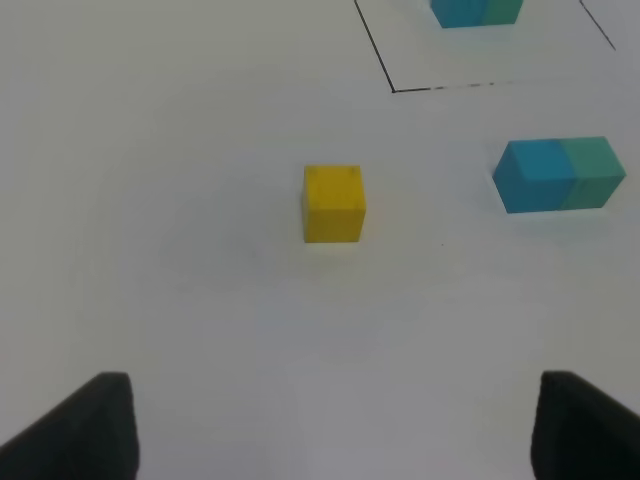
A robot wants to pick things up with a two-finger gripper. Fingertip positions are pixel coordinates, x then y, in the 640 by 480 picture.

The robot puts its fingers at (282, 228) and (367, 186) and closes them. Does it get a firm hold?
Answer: Yes

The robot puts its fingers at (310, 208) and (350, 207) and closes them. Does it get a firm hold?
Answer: No

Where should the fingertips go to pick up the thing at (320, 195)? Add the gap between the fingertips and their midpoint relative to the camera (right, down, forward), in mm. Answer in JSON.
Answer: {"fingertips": [[288, 214], [373, 213]], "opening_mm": 63, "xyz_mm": [4, -22, 445]}

